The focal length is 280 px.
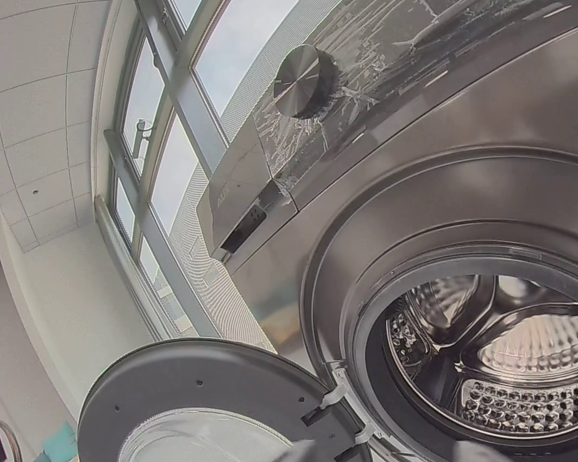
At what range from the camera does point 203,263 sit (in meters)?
2.121

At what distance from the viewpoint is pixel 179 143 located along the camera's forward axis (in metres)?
1.903

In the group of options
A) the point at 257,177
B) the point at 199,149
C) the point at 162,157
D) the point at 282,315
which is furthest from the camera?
the point at 162,157

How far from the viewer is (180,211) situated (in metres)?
2.187

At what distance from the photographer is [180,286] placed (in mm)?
2500

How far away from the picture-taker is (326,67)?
0.676 feet

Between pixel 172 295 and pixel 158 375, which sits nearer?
pixel 158 375

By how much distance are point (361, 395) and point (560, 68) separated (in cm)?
38.2

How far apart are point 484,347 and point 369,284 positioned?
407 mm

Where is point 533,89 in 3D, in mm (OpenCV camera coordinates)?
(127, -90, 116)

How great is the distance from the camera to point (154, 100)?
78.07 inches

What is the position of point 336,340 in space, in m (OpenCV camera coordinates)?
(0.053, 0.131, 0.320)

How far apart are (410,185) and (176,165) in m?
2.057

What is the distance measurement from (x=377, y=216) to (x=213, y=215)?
251 millimetres

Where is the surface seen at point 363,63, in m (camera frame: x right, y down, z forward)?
(0.044, -0.119, 0.186)

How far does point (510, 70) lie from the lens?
0.403ft

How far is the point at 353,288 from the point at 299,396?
0.521 ft

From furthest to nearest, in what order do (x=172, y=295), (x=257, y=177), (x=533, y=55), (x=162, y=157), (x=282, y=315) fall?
1. (x=172, y=295)
2. (x=162, y=157)
3. (x=282, y=315)
4. (x=257, y=177)
5. (x=533, y=55)

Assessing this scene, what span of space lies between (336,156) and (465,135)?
0.332ft

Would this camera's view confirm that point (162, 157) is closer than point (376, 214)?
No

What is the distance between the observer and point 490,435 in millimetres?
253

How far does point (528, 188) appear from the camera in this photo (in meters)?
0.136

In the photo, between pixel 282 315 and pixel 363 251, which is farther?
pixel 282 315
